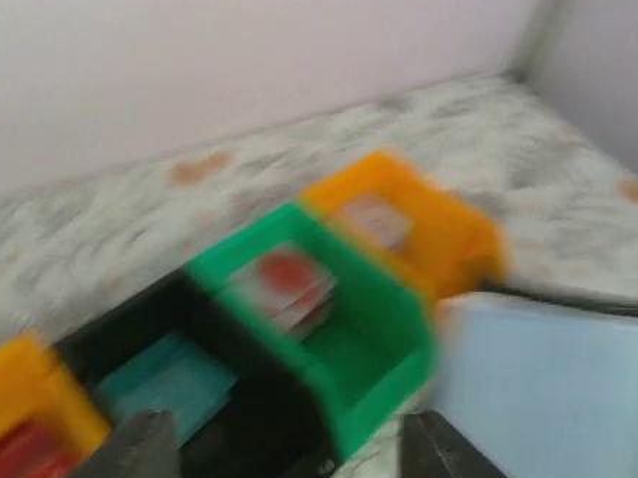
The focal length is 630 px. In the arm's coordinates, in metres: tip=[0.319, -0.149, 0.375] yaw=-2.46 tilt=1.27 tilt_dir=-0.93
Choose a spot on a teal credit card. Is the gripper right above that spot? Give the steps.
Teal credit card: at (170, 378)
Spot straight below the gripper: below the image
Gap right in the image ≈ -0.043 m
Gap up in the image ≈ 0.222 m
Image right, in the arm's axes = (cos(yaw), sin(yaw)) = (cos(-2.46), sin(-2.46)) = (-0.777, -0.630)
Image up, in the arm's axes = (-sin(yaw), cos(yaw)) = (0.630, -0.777)
Move = gap right · image right + gap up · image up = -0.043 · (-0.777, -0.630) + 0.222 · (0.630, -0.777) = (0.173, -0.145) m
Target = tip + move = (0.319, -0.149) + (0.173, -0.145) = (0.492, -0.294) m
Distance to move = √(0.173² + (-0.145)²) = 0.226 m
Lined up (within 0.02 m)? 0.226 ≥ 0.02, so no
